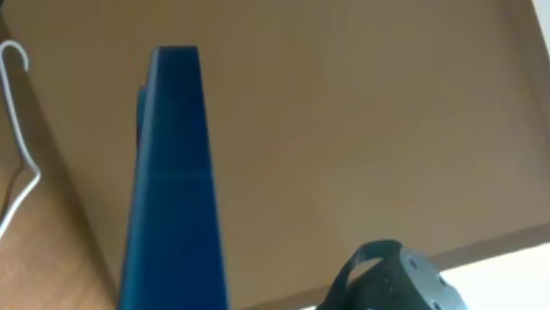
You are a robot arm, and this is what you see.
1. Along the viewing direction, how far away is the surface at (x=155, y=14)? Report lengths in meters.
Approximately 0.898 m.
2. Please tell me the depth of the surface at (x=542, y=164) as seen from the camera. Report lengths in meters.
Approximately 0.939 m.
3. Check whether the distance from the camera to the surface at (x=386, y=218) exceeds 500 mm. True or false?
True.
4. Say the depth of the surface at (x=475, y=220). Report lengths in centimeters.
Approximately 95.2 cm.
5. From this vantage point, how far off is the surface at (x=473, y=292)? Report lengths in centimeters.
Approximately 232.2 cm.
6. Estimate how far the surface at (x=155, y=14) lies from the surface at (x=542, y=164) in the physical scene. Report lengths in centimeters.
Approximately 67.6 cm.
